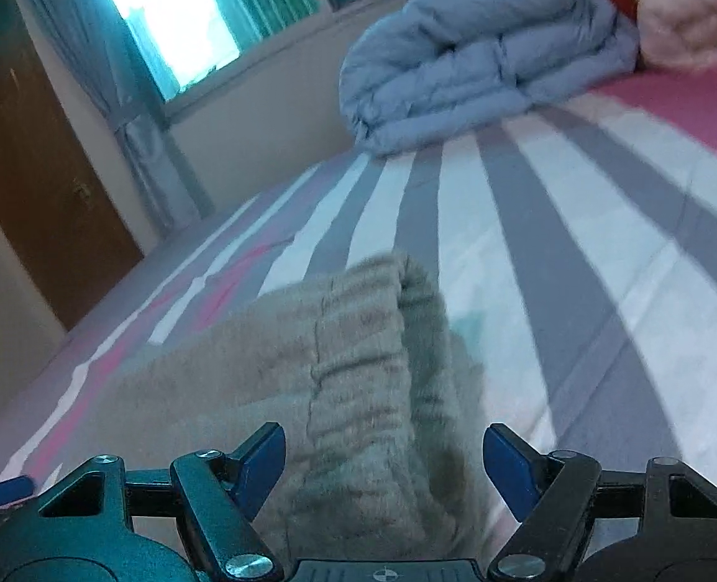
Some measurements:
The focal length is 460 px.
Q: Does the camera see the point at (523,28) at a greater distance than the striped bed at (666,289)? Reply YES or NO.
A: YES.
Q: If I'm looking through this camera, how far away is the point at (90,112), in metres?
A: About 1.616 metres.
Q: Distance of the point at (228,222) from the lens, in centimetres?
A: About 111.7 centimetres.
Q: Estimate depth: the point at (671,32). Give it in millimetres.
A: About 533 millimetres.
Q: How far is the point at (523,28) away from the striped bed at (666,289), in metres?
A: About 0.635 metres.
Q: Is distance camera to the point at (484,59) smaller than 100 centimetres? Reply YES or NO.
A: YES.
